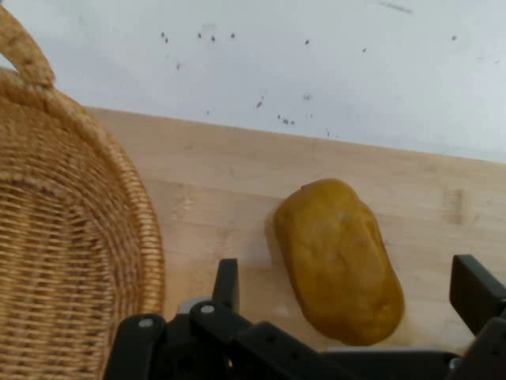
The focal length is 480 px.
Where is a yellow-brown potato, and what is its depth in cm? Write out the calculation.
Location: (340, 262)
Endpoints: (291, 282), (384, 247)
Span in the image = sqrt((384 - 291)**2 + (282 - 247)**2) = 99 px
Physical span ~ 5.3 cm
Depth = focal length * physical span / span in the image = 480 * 5.3 / 99 = 25.7 cm
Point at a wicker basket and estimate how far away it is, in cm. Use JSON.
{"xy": [72, 238], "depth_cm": 30.5}
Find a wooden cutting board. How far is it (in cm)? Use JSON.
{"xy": [214, 182], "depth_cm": 31.4}
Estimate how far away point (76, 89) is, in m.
0.36
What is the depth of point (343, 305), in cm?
24.2
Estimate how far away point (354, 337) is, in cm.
24.5
